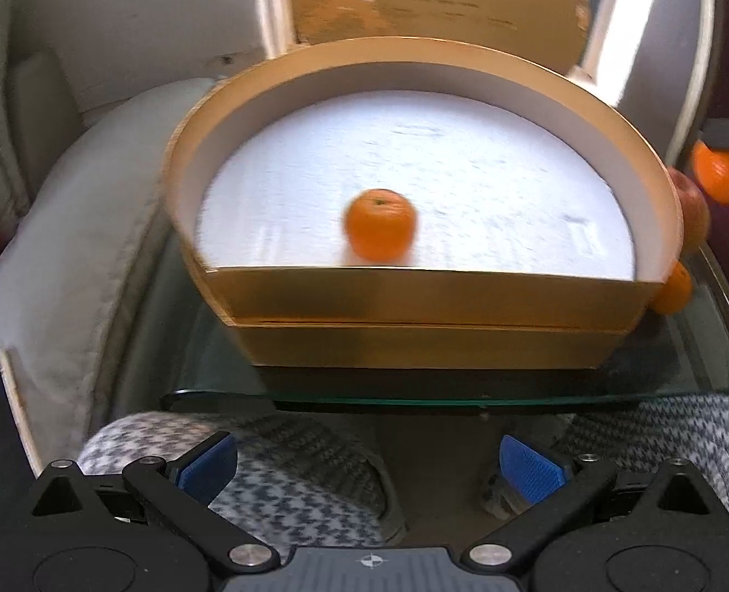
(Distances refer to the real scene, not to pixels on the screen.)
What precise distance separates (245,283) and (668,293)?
276 mm

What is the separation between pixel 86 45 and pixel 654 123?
0.79 m

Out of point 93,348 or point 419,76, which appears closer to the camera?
point 93,348

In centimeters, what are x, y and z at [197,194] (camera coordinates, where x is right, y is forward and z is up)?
(-13.0, 29.7, 8.2)

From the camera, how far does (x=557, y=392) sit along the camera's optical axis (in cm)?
23.3

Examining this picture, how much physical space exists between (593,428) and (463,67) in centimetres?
43.7

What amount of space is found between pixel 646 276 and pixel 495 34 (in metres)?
0.33

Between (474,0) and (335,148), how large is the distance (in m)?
0.27

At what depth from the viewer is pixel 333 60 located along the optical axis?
368 millimetres

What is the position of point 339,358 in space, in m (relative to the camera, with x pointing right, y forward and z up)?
(-0.014, 0.232, -0.035)

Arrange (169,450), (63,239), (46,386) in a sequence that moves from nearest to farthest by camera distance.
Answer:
(169,450), (46,386), (63,239)

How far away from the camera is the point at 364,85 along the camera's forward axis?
398 mm

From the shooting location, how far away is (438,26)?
39.0 cm

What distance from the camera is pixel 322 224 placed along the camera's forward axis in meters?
0.29

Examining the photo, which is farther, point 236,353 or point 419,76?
point 419,76

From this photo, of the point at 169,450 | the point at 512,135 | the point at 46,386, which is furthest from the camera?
the point at 512,135

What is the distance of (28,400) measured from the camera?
0.741 feet

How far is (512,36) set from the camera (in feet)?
1.27

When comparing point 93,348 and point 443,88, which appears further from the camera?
point 443,88

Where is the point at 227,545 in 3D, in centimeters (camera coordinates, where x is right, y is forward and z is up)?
(-2.4, 5.9, -4.2)

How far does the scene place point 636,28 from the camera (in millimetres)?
371

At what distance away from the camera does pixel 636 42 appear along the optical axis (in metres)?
0.38

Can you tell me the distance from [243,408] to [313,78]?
320mm
